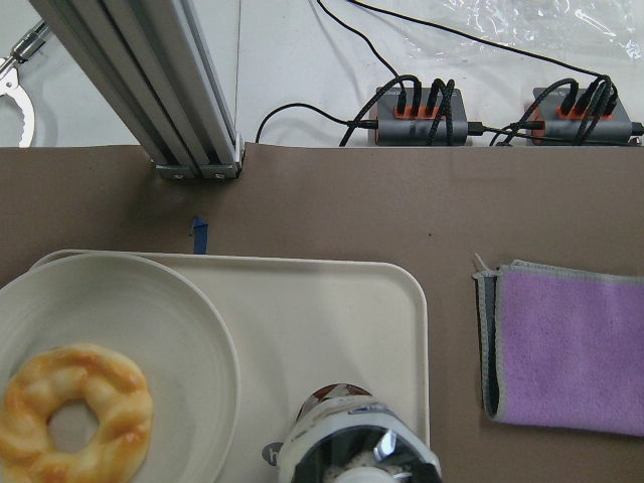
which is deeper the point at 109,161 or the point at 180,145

point at 109,161

